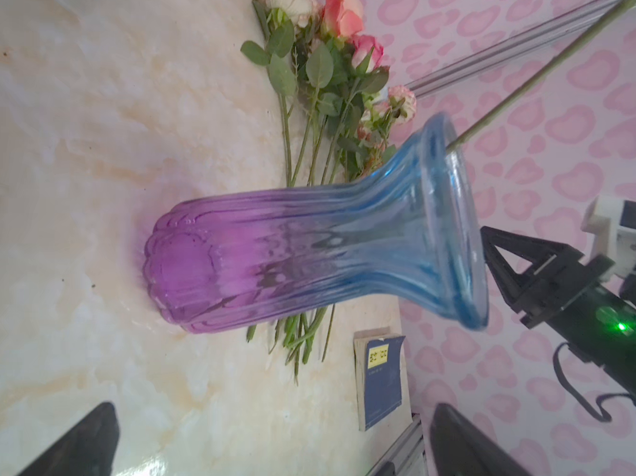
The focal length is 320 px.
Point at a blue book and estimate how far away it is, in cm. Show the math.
Location: (379, 390)
Edges: (378, 336), (383, 418)
Span in pixels = √((383 - 378)² + (418 - 336)²) = 82 px
Physical span ≈ 13.4 cm
Depth = focal length · physical span / span in pixels = 320 · 13.4 / 82 = 52.3 cm
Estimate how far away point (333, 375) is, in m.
0.464
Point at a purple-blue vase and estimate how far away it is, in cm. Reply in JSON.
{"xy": [252, 258], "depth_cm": 19.6}
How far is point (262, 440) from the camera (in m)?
0.332
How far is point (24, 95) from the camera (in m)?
0.209
